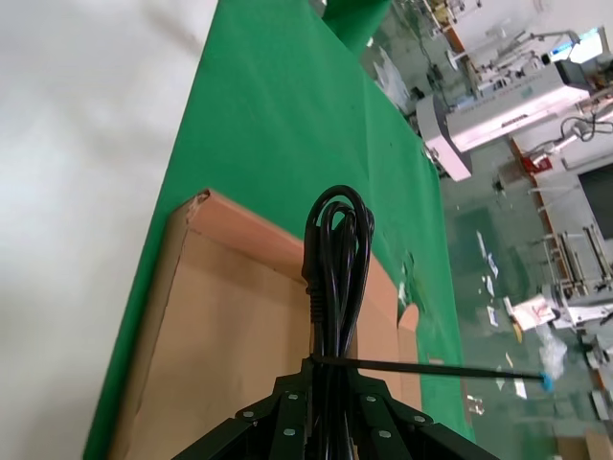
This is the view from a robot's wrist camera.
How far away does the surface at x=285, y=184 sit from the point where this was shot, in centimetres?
Close to 41.5 cm.
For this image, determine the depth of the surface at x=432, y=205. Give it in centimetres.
75.9 cm or so.
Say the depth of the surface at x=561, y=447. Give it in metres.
Approximately 3.145 m.
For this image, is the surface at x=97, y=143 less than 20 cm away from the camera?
no
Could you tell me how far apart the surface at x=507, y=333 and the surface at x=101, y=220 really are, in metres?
That's roughly 3.586 m.
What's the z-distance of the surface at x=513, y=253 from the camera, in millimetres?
The camera is 4186 mm from the surface at x=513, y=253.
